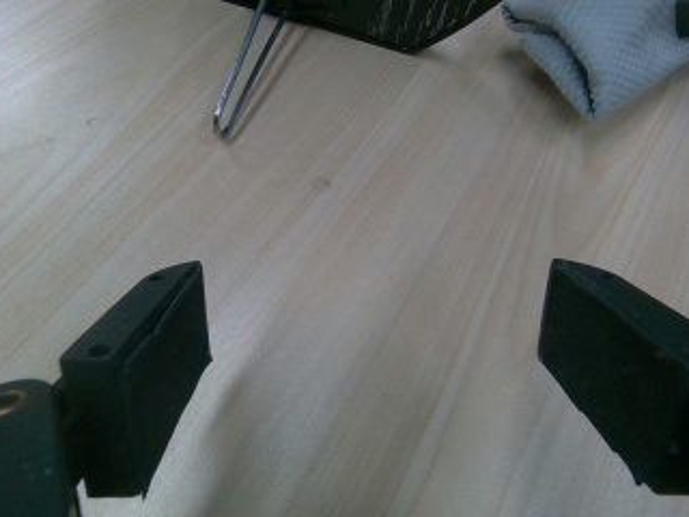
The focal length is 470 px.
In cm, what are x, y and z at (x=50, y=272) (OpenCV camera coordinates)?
(-8.9, 0.4, 13.7)

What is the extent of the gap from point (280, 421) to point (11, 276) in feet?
0.299

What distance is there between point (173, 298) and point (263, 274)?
0.062 meters

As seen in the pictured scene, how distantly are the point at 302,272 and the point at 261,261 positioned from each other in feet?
0.044

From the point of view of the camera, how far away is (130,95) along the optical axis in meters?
0.173

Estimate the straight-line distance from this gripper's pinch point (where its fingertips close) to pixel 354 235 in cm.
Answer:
4.3

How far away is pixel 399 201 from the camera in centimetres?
16.3

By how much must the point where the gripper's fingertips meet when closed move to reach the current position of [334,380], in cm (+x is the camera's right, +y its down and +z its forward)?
(-0.9, 2.7, 1.8)

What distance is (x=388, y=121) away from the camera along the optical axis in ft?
0.590

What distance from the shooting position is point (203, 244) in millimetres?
147

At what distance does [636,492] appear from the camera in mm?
127

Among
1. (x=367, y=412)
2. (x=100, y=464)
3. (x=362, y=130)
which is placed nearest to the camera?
(x=100, y=464)

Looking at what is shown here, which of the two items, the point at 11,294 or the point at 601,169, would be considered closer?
the point at 11,294

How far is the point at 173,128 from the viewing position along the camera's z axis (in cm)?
16.7

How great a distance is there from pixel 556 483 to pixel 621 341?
7.0 centimetres

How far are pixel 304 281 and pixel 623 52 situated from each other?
14.1 cm

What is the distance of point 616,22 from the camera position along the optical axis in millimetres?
166

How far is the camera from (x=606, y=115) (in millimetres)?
180

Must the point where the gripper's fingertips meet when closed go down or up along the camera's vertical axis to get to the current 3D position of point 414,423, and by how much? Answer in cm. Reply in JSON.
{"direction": "down", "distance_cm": 3.8}

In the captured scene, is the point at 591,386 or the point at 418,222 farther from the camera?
the point at 418,222

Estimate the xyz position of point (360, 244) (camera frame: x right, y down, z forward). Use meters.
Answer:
(0.005, -0.005, 0.153)

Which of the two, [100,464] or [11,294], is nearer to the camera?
[100,464]

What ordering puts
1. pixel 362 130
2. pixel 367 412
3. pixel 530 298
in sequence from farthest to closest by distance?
1. pixel 362 130
2. pixel 530 298
3. pixel 367 412

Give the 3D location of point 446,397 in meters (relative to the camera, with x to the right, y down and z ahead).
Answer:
(0.029, 0.039, 0.133)

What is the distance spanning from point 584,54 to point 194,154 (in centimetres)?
14.4

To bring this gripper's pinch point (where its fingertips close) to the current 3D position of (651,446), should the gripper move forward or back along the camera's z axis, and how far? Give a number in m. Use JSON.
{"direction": "back", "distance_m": 0.043}

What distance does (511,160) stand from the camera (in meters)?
0.177
